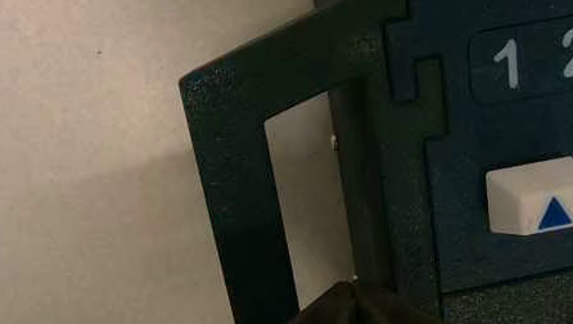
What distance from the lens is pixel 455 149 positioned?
12.0cm

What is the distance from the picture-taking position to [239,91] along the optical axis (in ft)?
0.377

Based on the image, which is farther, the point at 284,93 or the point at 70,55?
the point at 70,55

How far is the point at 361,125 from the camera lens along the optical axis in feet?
0.401

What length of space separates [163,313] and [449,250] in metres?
0.134

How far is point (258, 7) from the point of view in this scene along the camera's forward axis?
197 millimetres

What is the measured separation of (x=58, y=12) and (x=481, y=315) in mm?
164

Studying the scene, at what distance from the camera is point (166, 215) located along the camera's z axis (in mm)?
211

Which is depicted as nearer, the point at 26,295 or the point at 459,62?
the point at 459,62

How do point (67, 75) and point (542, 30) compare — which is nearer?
point (542, 30)

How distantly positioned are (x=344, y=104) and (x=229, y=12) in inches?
3.38

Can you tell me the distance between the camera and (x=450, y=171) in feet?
0.399

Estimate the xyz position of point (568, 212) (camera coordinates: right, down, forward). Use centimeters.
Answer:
(5.7, 1.0, 10.9)

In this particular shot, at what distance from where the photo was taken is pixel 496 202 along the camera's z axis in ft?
0.385

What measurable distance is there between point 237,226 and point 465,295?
0.187 feet

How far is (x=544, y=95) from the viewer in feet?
0.390

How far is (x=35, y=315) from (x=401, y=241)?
0.160 m

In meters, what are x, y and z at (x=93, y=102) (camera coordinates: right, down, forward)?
(-0.068, -0.021, 0.201)

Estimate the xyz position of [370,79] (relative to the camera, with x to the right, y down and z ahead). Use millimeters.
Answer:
(18, -17, 116)

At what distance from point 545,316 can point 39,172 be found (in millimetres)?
173

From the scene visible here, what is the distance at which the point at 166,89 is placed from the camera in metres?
0.201
